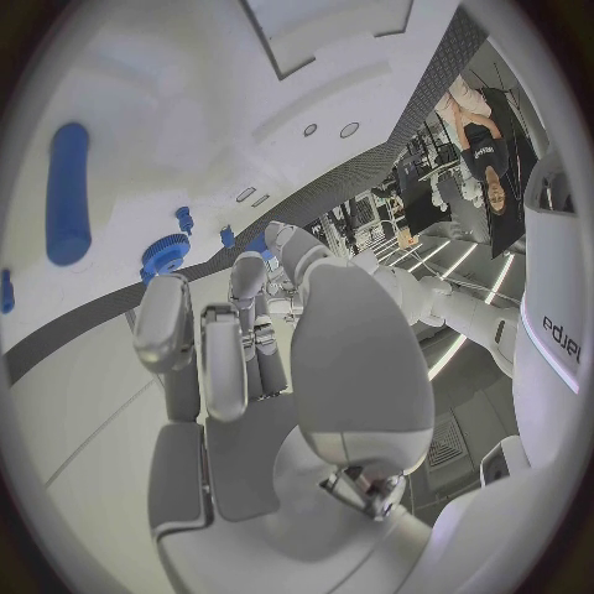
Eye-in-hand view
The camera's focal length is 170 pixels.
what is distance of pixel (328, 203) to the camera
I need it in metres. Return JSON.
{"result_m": 0.468}
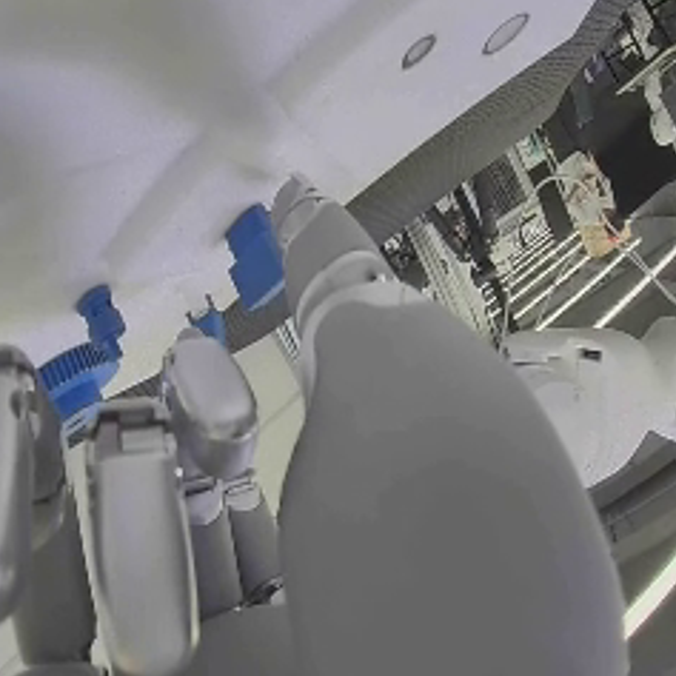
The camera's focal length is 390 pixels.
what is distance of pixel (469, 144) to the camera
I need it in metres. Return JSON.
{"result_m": 0.349}
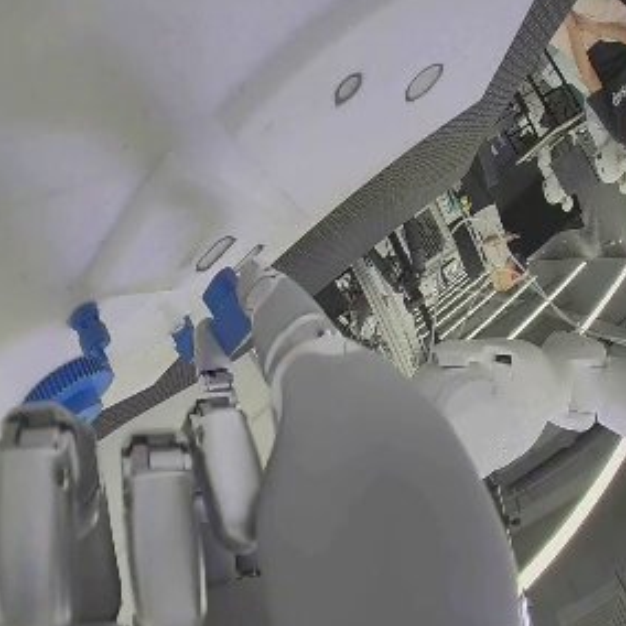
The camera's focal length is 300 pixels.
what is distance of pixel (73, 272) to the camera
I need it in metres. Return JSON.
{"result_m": 0.087}
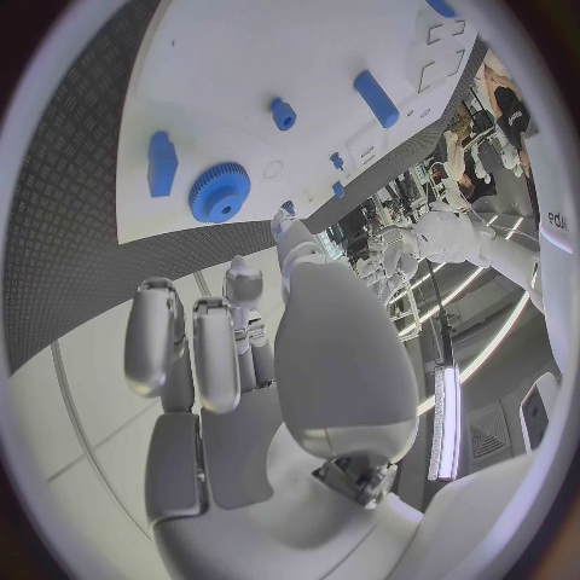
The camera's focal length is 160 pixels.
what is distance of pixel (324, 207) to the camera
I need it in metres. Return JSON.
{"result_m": 0.419}
